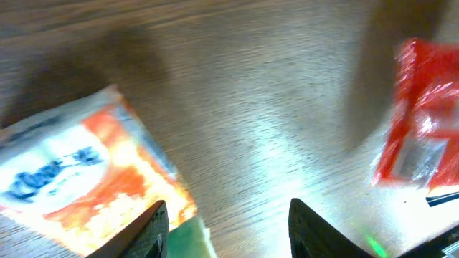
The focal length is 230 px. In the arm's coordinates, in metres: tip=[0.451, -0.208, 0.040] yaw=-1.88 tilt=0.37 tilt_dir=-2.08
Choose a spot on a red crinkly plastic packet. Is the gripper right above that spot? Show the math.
Red crinkly plastic packet: at (419, 162)
Where the gripper would land: (199, 149)
Gap right in the image ≈ 0.160 m
Gap up in the image ≈ -0.030 m
Image right, in the arm's axes = (cos(yaw), sin(yaw)) = (cos(-1.88), sin(-1.88)) = (-0.304, -0.953)
Image up, in the arm's axes = (-sin(yaw), cos(yaw)) = (0.953, -0.304)
Move = gap right × image right + gap up × image up = 0.160 × (-0.304, -0.953) + (-0.030) × (0.953, -0.304) = (-0.077, -0.143) m
Goal = tip + move = (0.451, -0.208) + (-0.077, -0.143) = (0.374, -0.351) m
Length of the move = √((-0.077)² + (-0.143)²) = 0.162 m
Lined up (within 0.02 m)? 0.162 ≥ 0.02, so no
